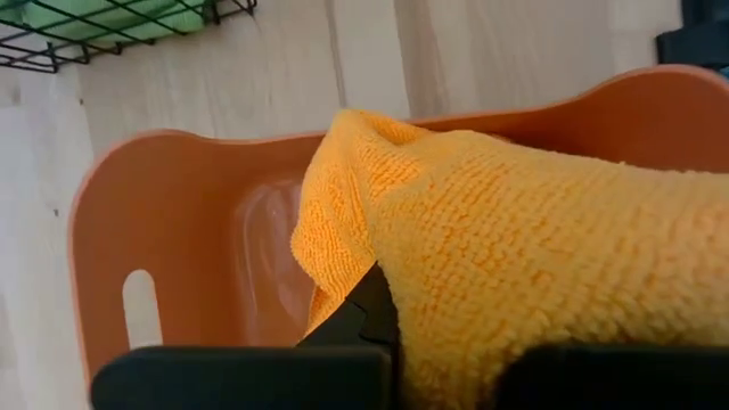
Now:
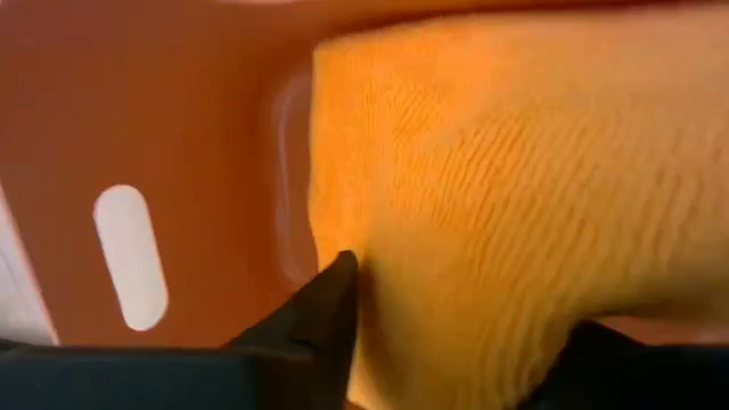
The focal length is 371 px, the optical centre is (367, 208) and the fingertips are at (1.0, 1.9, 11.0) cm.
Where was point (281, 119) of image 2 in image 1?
[244, 221]
